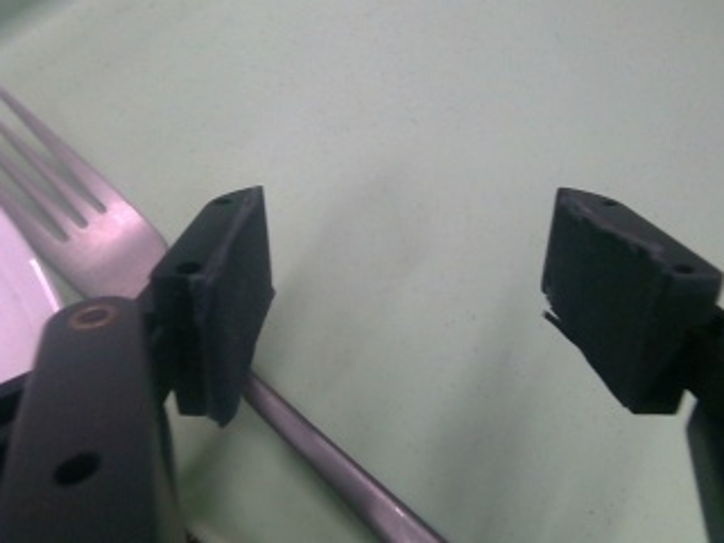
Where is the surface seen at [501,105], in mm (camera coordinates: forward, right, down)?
(169, 49, -58)

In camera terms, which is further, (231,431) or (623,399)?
(231,431)

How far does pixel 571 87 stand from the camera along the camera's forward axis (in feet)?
0.59

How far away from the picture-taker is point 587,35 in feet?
0.62

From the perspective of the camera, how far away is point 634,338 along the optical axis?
83 mm

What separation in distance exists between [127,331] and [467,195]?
113 mm

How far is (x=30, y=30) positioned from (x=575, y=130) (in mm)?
175

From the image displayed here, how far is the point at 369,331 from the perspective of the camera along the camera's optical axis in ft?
0.45

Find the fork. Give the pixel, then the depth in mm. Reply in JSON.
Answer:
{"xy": [111, 240], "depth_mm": 131}

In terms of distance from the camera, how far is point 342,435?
0.13 m

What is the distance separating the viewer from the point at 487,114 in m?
0.17

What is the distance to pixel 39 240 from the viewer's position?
12.7 cm

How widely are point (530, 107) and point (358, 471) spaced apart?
13.3 centimetres

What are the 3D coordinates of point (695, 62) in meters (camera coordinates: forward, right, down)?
(0.200, 0.140, -0.088)

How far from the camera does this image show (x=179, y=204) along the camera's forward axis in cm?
13.7

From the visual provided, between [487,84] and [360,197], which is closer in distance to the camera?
[360,197]

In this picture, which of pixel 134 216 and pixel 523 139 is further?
pixel 523 139

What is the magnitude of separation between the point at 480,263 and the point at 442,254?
0.01 meters
